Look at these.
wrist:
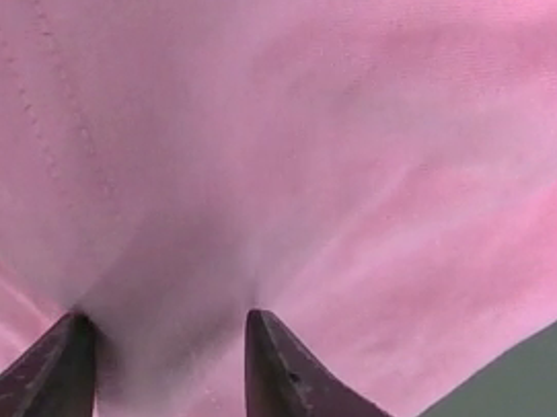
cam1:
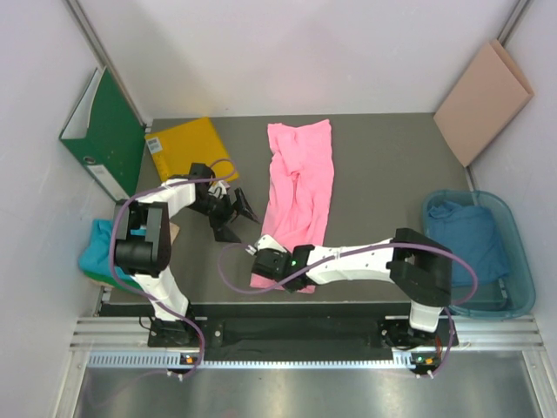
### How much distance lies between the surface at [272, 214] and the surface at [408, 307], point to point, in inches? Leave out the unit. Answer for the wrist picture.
1.7

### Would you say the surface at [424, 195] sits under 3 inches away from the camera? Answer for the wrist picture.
no

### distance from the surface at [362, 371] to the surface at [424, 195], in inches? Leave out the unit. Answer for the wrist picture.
1.7

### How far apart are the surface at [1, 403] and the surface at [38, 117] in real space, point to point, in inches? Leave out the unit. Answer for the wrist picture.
1.8

